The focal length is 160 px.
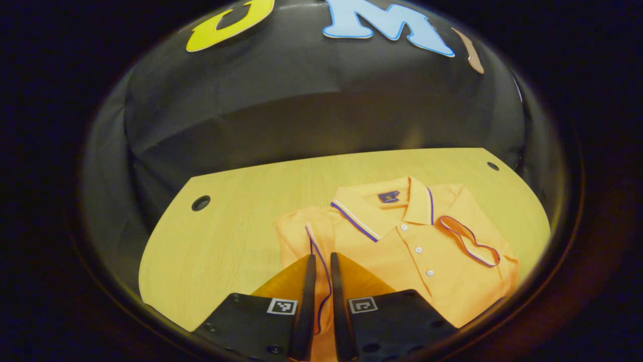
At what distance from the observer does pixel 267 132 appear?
1.305 ft

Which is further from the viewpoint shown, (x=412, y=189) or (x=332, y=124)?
(x=332, y=124)

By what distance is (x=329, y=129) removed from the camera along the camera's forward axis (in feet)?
1.32

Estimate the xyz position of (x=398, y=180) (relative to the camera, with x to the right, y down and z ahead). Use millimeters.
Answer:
(142, -6, 273)

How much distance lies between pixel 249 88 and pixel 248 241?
0.39 m

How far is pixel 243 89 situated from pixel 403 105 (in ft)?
1.39

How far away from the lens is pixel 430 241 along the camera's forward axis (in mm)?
169

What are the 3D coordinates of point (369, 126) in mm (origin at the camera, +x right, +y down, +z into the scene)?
(130, -175, 394)

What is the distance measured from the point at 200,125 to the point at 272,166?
0.28 meters

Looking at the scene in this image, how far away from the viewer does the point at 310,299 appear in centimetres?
6.9

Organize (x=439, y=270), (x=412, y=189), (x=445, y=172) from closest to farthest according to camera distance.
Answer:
(x=439, y=270), (x=412, y=189), (x=445, y=172)

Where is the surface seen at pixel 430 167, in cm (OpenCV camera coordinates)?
(27.2, -4.5, 33.1)

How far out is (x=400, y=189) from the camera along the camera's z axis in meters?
0.25

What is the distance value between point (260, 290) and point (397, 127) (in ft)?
1.58

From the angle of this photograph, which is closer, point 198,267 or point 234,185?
point 198,267

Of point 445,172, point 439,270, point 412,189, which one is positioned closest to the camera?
point 439,270

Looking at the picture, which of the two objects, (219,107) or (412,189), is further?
(219,107)

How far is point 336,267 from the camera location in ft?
0.37

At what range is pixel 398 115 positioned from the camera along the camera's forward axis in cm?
36.5

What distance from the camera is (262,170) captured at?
37.7 centimetres

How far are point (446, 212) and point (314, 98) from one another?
38.6 cm

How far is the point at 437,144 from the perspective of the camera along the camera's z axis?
428 mm

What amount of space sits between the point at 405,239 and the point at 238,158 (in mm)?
479
